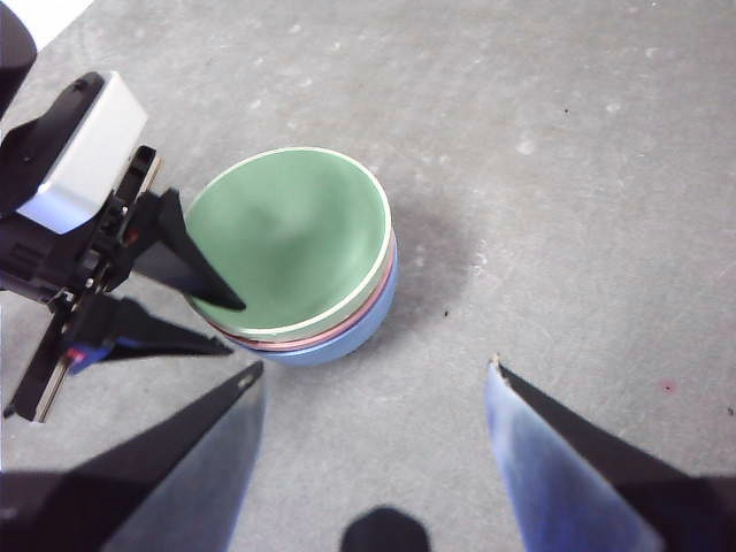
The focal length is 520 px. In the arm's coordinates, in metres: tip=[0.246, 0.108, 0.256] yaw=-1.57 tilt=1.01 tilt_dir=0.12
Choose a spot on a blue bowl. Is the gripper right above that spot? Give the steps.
Blue bowl: at (343, 344)
Going straight down, the gripper lands at: (445, 541)
Gap right in the picture ~ -0.055 m
Gap up in the picture ~ 0.109 m
Picture right, in the arm's axes = (cos(yaw), sin(yaw)) = (cos(-1.57), sin(-1.57)) = (0.001, -1.000)
Picture up, in the arm's axes = (-sin(yaw), cos(yaw)) = (1.000, 0.001)
Move = gap right * picture right + gap up * picture up = -0.055 * (0.001, -1.000) + 0.109 * (1.000, 0.001) = (0.109, 0.055) m
New position = tip + move = (0.246, 0.108) + (0.109, 0.055) = (0.355, 0.163) m
Distance to move = sqrt(0.109**2 + 0.055**2) = 0.122 m
Lined up (within 0.02 m)? 0.122 >= 0.02, so no
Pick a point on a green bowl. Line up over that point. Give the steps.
Green bowl: at (292, 224)
Going straight down, the gripper lands at: (445, 541)
Gap right in the picture ~ -0.099 m
Gap up in the picture ~ 0.216 m
Picture right, in the arm's axes = (cos(yaw), sin(yaw)) = (cos(-1.57), sin(-1.57)) = (0.001, -1.000)
Picture up, in the arm's axes = (-sin(yaw), cos(yaw)) = (1.000, 0.001)
Move = gap right * picture right + gap up * picture up = -0.099 * (0.001, -1.000) + 0.216 * (1.000, 0.001) = (0.216, 0.099) m
New position = tip + move = (0.246, 0.108) + (0.216, 0.099) = (0.462, 0.207) m
Distance to move = sqrt(0.216**2 + 0.099**2) = 0.238 m
Already lined up (within 0.02 m)? 0.238 >= 0.02, so no
